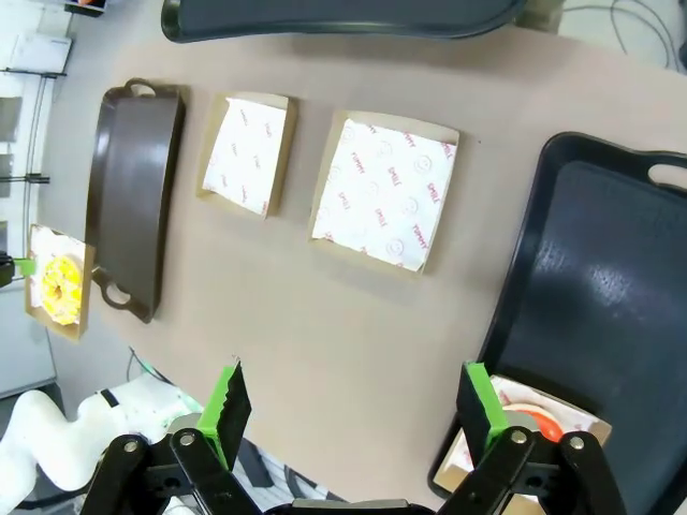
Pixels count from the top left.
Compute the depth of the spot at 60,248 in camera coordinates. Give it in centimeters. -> 43.9cm
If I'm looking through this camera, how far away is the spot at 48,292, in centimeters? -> 44.0cm
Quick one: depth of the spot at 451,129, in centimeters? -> 34.4cm
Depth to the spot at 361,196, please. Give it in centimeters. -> 40.4cm
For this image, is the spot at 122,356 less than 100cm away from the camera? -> Nope
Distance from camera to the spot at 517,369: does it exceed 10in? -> Yep
